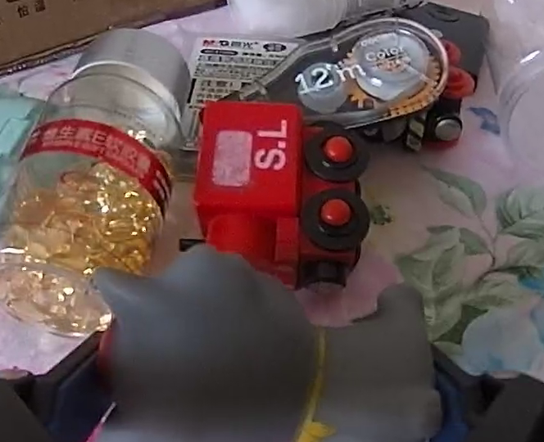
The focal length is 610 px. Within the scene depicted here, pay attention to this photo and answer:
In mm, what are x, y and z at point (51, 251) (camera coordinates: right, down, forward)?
(-54, 8, 142)

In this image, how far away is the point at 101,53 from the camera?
0.178 m

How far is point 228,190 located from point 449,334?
77mm

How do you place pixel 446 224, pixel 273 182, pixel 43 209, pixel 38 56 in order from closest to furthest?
pixel 43 209 → pixel 273 182 → pixel 446 224 → pixel 38 56

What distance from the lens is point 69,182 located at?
146 millimetres

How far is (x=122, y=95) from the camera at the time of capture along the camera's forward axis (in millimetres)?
169

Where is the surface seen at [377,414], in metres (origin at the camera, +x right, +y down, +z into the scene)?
(0.020, 0.037, 0.112)

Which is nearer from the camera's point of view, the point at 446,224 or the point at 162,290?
the point at 162,290

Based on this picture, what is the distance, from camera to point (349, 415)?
114 mm

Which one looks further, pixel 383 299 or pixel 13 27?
pixel 13 27

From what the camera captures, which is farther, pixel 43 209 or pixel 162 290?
pixel 43 209

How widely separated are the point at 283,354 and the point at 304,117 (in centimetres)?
10.2

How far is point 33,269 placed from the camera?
141mm

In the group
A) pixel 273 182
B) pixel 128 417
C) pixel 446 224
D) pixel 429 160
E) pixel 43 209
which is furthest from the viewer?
pixel 429 160

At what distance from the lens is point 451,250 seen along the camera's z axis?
195 mm

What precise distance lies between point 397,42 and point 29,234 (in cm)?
13.8

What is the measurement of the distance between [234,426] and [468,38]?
23.4cm

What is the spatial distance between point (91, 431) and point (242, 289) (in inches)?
1.63

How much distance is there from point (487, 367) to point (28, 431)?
12.9cm

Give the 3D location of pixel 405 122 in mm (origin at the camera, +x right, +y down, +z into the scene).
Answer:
(48, -36, 216)

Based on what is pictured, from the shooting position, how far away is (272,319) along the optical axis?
0.116 meters

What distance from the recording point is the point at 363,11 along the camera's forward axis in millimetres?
255

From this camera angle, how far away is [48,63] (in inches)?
10.01
